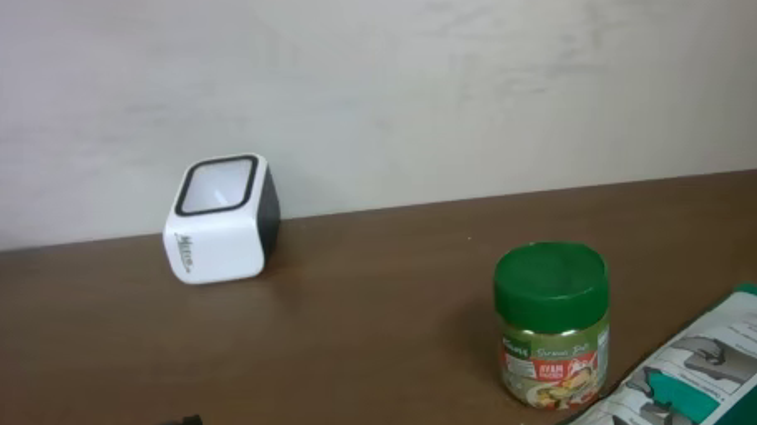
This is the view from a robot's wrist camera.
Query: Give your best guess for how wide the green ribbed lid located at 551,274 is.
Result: Approx. 61 mm.
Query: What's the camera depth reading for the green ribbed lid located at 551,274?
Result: Approx. 301 mm.
